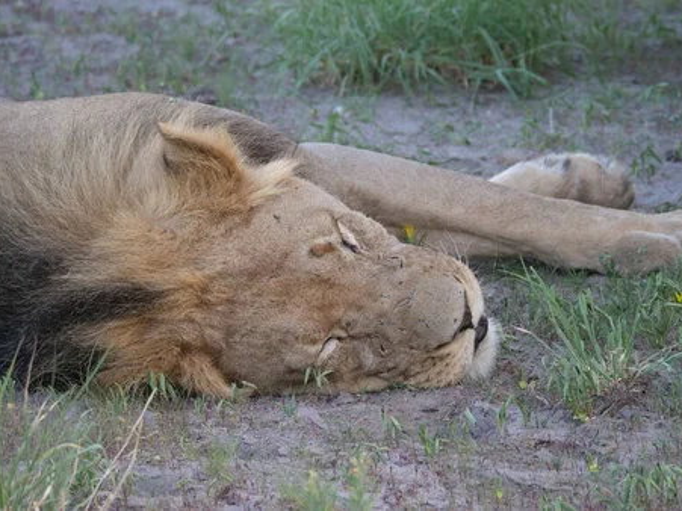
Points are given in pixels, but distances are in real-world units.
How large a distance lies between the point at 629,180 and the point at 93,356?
3197 mm

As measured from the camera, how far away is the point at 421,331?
6.88 m

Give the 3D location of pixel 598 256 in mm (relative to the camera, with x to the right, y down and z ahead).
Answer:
(779, 2, 8568)

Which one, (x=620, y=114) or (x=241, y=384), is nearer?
(x=241, y=384)

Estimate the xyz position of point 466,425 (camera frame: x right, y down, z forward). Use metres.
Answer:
(0.30, 0.40, 6.67)

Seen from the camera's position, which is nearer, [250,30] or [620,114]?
[620,114]

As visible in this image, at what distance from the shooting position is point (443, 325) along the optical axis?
6.89m

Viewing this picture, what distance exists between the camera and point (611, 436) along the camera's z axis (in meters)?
6.51

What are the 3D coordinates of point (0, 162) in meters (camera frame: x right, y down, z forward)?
(-0.93, -0.26, 7.76)

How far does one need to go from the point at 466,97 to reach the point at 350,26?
651mm

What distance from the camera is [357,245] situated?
7.17 meters

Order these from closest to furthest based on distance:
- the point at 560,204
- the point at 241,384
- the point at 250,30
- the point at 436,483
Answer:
1. the point at 436,483
2. the point at 241,384
3. the point at 560,204
4. the point at 250,30

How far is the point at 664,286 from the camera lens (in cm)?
806

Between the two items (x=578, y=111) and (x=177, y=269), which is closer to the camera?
(x=177, y=269)

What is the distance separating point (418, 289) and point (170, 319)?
0.61 m

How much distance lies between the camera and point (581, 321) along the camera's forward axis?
7767 millimetres

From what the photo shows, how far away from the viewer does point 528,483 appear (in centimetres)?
599

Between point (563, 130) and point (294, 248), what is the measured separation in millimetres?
4757

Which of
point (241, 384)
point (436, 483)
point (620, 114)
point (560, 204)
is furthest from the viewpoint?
point (620, 114)

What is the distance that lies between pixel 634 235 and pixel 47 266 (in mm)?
2202

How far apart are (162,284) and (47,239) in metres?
0.39

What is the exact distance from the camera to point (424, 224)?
28.3ft

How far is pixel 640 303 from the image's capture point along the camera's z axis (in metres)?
7.81
